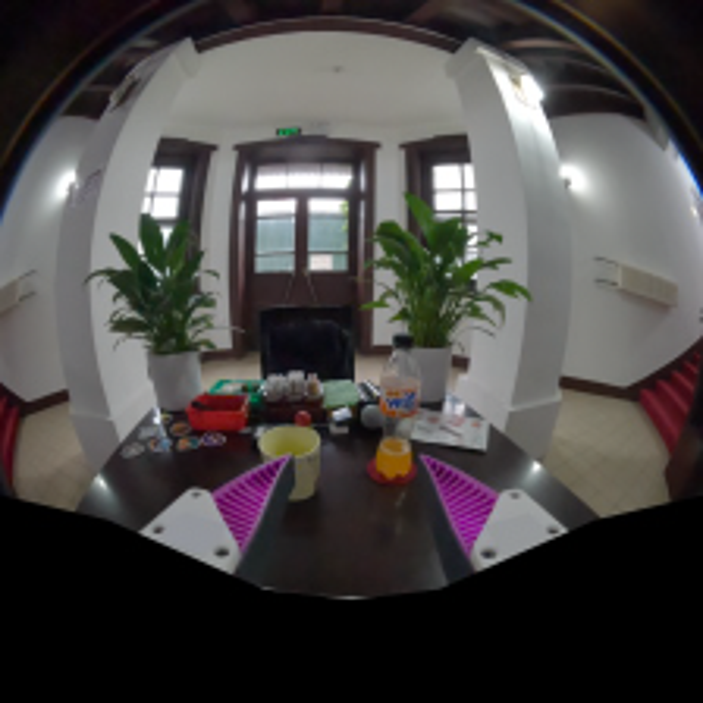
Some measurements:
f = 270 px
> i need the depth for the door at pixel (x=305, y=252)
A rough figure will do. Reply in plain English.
It's about 3.6 m away.
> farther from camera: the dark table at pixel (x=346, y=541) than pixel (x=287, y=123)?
no
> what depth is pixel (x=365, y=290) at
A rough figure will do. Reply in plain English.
Maybe 3.4 m.
